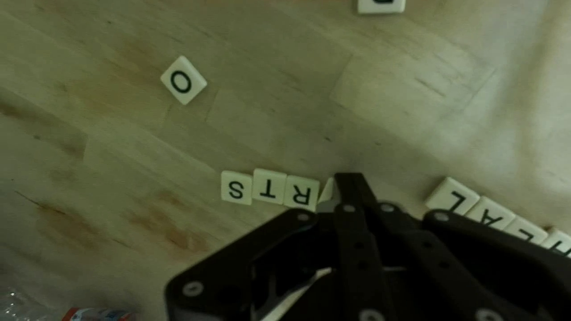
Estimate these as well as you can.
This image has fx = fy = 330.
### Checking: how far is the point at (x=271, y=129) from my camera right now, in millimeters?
173 millimeters or so.

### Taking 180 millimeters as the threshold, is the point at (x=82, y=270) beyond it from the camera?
yes

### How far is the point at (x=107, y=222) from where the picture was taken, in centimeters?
Roughly 22.8 centimeters from the viewpoint.

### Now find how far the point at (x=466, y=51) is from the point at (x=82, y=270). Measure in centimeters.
It's about 29.4 centimeters.

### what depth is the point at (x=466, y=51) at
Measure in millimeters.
Roughly 139 millimeters from the viewpoint.

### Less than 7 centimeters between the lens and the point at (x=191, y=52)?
no

